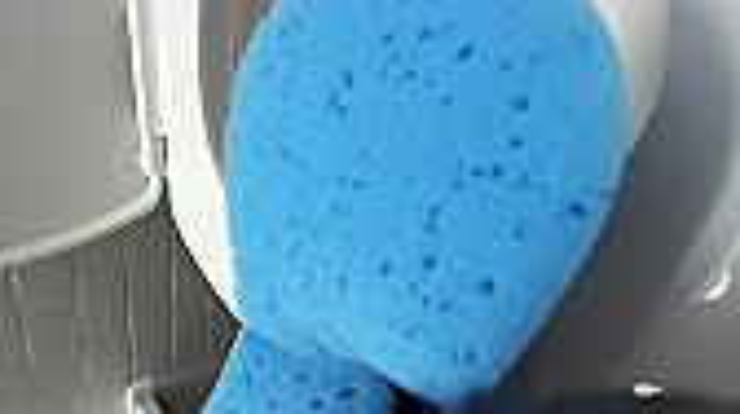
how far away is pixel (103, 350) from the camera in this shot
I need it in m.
The camera is separated from pixel (103, 350) by 0.739 m.
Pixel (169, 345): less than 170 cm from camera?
Yes
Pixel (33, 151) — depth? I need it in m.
Pixel (33, 151) sits 0.335 m from the camera.
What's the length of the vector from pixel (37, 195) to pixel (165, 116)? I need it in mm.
Taking depth into account, pixel (37, 195) and pixel (165, 116) are 132 mm apart.
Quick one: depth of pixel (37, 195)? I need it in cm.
Relative to the camera, pixel (37, 195) sits at a depth of 34.3 cm.
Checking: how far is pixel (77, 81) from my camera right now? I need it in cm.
The distance from the camera to pixel (77, 81) is 33.8 cm.
